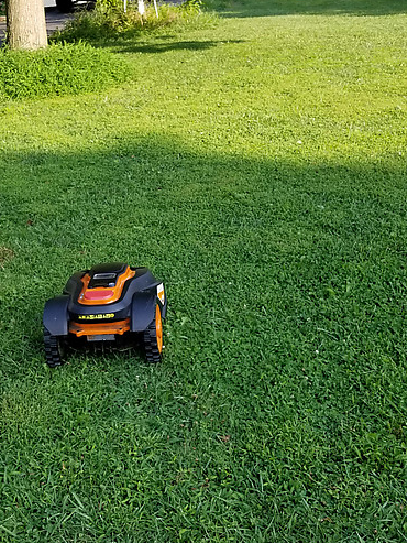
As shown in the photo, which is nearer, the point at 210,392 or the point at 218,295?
the point at 210,392

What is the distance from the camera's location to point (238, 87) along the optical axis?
8506 mm

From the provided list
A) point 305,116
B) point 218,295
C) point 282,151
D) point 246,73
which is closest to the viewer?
point 218,295

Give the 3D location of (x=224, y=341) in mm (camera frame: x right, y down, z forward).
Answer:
(89, 295, 3136)

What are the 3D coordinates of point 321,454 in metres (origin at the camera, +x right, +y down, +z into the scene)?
(0.39, 0.59, 2.47)

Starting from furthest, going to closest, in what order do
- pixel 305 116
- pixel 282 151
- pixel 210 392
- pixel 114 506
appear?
pixel 305 116
pixel 282 151
pixel 210 392
pixel 114 506

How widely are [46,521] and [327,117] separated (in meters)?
5.40

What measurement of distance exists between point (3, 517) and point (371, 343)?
162cm

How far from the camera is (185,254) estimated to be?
398cm

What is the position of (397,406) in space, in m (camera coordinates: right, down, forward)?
(0.69, 0.48, 2.69)

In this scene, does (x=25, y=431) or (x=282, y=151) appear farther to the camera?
(x=282, y=151)

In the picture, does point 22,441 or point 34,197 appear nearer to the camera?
point 22,441

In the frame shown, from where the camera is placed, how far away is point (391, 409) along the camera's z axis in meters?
2.69

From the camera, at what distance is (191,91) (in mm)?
8328

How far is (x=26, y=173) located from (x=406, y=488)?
4.01m

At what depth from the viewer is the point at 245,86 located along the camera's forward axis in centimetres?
856

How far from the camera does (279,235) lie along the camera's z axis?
166 inches

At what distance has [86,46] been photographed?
9720mm

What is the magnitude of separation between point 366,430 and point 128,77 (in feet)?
25.0

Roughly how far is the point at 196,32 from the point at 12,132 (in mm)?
8927

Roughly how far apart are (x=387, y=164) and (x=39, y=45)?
21.3ft

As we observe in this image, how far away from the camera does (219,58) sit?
10780 millimetres

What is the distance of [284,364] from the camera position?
2.97m
